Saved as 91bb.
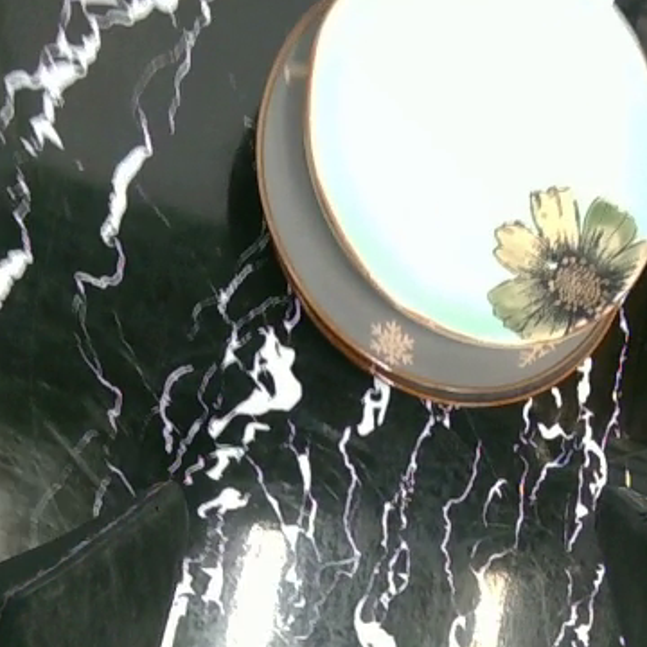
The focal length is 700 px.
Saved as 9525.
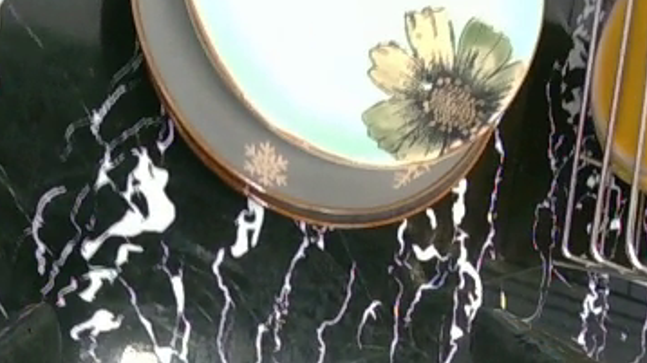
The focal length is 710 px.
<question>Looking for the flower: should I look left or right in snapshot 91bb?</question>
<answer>right</answer>
